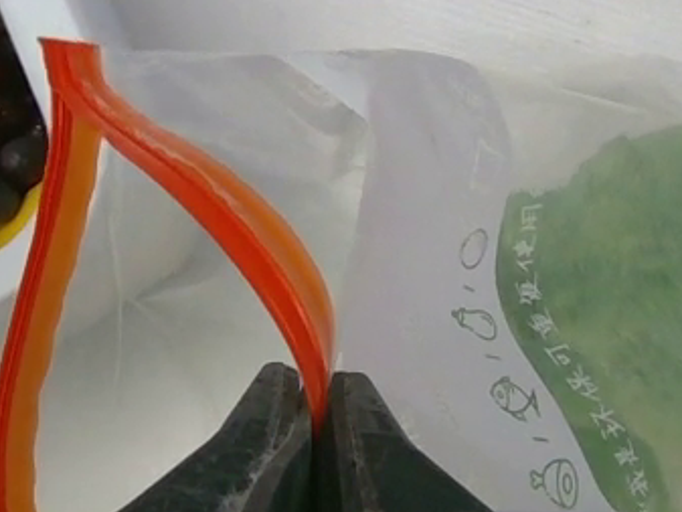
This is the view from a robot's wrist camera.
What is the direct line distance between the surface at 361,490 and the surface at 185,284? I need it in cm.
31.5
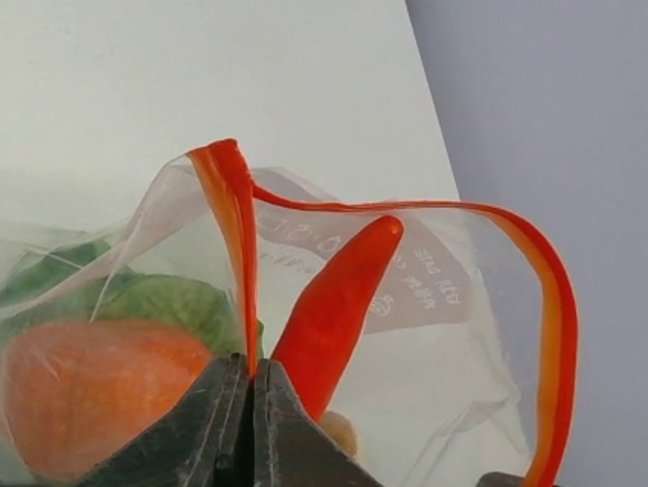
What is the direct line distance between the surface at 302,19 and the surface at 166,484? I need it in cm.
60.4
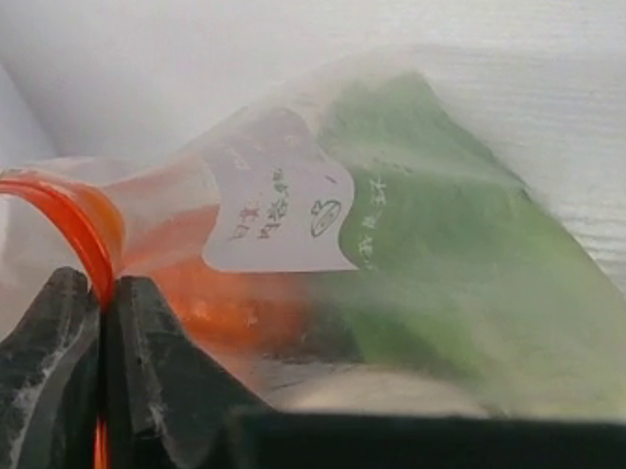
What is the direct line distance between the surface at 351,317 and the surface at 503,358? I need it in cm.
6.5
